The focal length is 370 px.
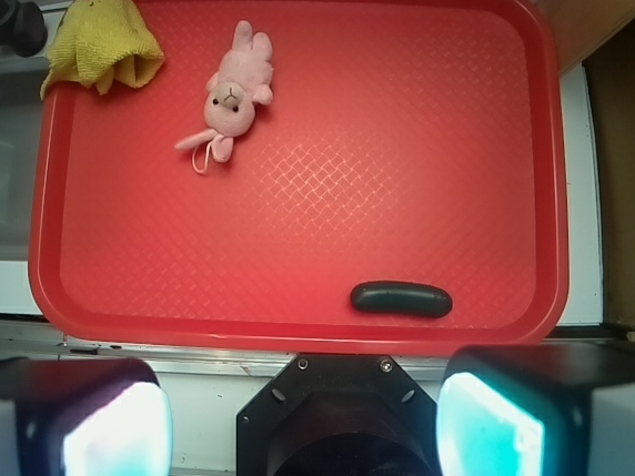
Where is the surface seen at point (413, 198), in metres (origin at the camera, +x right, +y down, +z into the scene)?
(0.078, -0.032, 0.304)

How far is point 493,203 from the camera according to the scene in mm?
307

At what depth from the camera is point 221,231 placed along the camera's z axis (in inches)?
11.49

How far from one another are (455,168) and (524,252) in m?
0.089

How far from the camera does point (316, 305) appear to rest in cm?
29.0

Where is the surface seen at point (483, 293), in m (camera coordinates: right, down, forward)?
(0.134, 0.044, 0.299)

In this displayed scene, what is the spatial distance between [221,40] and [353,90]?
0.121 meters

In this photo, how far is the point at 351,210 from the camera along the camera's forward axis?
11.79 inches

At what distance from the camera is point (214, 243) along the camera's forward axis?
29.0 cm

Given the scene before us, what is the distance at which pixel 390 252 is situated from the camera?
0.977ft

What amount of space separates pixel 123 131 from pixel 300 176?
155mm

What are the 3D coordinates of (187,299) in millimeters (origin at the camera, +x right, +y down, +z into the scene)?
(-104, 49, 284)

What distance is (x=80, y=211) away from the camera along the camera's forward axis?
0.288m

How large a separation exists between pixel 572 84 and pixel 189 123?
1.122 feet

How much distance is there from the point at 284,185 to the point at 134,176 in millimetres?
125

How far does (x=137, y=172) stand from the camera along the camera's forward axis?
0.963 feet

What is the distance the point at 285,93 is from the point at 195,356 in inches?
9.00

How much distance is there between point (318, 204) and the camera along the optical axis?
0.298 metres
